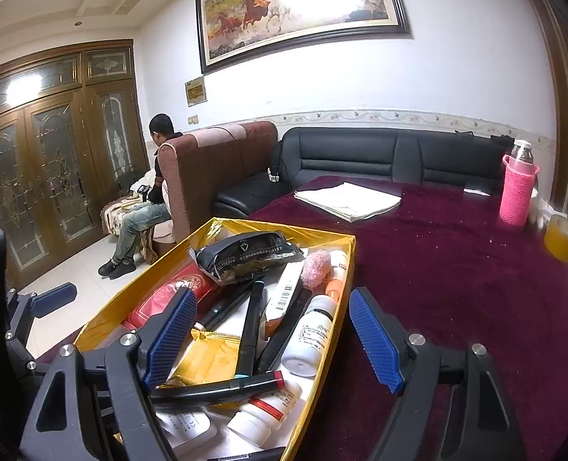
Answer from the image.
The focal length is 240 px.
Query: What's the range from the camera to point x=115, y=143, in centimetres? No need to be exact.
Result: 227 centimetres.
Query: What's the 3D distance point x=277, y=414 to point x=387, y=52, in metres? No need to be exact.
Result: 1.87 metres.
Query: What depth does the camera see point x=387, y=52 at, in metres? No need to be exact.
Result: 1.20 metres.
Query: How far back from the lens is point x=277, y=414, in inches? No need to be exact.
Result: 5 inches.
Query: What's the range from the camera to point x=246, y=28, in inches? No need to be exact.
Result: 60 inches.
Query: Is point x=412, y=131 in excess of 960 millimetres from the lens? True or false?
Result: True.
